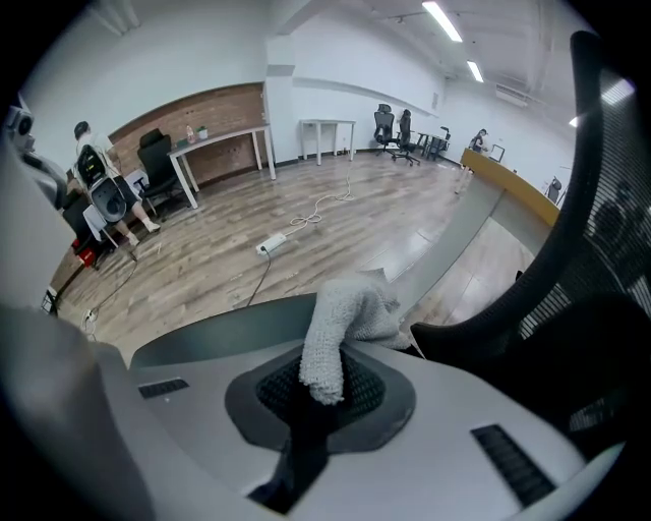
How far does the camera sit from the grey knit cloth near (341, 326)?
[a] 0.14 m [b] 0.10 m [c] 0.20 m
[b]
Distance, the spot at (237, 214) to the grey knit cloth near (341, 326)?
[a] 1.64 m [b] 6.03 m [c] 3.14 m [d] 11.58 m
[a]
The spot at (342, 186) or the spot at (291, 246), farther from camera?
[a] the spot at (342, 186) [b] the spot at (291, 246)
[a]
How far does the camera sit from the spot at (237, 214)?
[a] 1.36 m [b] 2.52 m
[a]
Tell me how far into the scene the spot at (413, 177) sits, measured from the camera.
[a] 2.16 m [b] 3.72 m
[a]
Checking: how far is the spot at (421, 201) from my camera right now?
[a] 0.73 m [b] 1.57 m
[b]
